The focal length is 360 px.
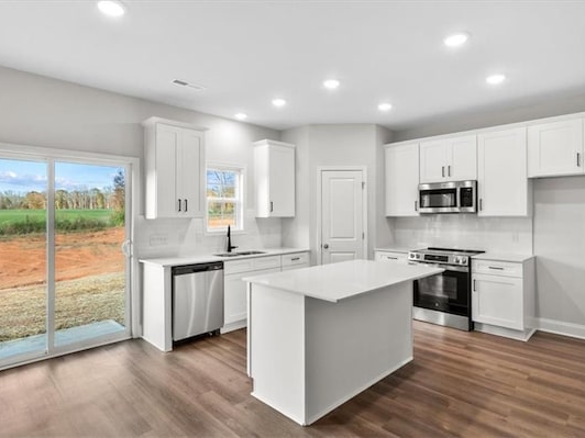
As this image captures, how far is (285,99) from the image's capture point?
427 centimetres

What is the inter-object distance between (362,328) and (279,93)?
2665mm

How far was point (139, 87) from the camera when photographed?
386cm

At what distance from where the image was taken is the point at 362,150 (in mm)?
5433

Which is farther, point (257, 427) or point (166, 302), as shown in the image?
point (166, 302)

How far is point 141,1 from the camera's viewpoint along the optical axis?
2331 millimetres

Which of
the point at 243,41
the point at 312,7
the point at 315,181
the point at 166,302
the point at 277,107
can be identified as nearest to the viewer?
the point at 312,7

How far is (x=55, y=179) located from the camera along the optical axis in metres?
3.68

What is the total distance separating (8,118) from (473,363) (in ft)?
16.2

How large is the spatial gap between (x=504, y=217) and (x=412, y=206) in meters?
1.16

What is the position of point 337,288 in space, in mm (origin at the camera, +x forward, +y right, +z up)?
(2505, 307, -478)

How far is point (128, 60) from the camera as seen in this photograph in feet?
10.5

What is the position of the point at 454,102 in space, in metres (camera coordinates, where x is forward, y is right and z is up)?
(4.40, 1.96, 1.41)

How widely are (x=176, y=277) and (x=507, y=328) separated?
3.78 metres

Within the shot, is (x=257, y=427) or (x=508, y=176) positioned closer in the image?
(x=257, y=427)

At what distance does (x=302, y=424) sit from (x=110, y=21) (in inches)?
122

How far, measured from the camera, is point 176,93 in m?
4.08

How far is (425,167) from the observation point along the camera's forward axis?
5.15m

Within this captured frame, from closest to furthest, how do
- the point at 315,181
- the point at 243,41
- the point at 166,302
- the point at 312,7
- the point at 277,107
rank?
1. the point at 312,7
2. the point at 243,41
3. the point at 166,302
4. the point at 277,107
5. the point at 315,181

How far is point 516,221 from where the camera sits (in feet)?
15.1

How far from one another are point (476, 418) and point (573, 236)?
285 cm

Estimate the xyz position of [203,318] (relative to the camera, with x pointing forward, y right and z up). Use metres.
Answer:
(4.12, -1.01, -1.14)

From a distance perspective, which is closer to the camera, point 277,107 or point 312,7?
point 312,7
